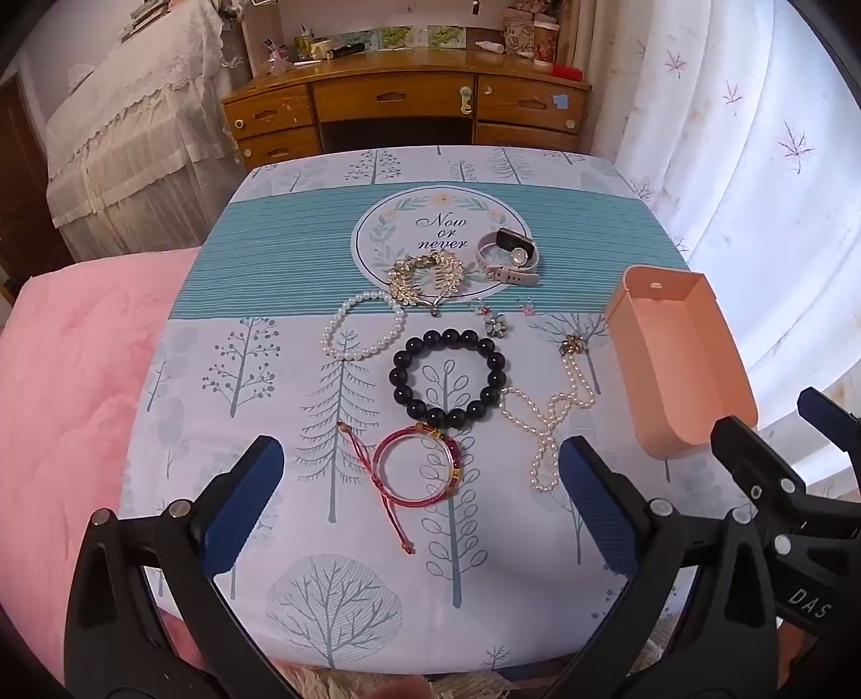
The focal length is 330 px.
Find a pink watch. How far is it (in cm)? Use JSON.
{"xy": [521, 272], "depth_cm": 29.8}
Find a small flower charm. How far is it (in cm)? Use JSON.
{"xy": [494, 323], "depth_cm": 27.9}
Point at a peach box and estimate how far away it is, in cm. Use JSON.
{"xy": [683, 370], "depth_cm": 24.7}
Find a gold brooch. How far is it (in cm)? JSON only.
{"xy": [450, 268], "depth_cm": 30.9}
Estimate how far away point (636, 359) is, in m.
0.228
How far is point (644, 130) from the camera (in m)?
0.481
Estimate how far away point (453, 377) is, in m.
0.259
